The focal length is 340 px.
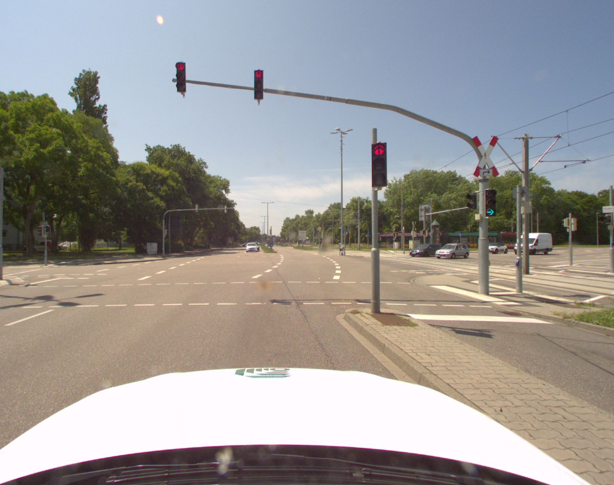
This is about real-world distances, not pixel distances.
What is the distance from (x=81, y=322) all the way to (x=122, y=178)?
3509 cm

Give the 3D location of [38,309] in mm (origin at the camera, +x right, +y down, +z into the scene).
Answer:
(-6522, 1600, 7253)

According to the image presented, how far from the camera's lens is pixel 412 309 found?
7.97 meters

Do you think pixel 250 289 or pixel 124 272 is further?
pixel 124 272

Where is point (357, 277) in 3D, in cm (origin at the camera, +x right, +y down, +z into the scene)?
(201, 148, 1488)

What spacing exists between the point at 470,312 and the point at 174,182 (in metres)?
40.0

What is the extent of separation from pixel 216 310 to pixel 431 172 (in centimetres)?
8348

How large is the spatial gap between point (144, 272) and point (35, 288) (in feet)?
19.9

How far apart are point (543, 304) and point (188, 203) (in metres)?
38.5

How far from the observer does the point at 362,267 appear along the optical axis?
68.1ft

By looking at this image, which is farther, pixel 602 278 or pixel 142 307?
pixel 602 278

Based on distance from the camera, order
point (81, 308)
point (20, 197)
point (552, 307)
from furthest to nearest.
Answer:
point (20, 197), point (552, 307), point (81, 308)

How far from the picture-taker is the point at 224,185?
7586 centimetres

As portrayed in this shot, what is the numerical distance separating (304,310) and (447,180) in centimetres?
8451

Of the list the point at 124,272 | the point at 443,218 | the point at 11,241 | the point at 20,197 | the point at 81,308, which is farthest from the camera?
the point at 443,218

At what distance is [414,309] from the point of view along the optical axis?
7.96 meters

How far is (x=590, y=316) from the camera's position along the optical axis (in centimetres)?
752

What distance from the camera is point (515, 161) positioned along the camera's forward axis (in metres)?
19.3

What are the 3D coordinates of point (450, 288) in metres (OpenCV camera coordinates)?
(4.65, 1.53, 12.09)

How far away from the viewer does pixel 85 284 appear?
11703 mm

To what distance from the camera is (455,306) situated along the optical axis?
29.0 feet

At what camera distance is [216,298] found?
8797mm

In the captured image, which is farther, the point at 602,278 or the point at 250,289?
the point at 602,278
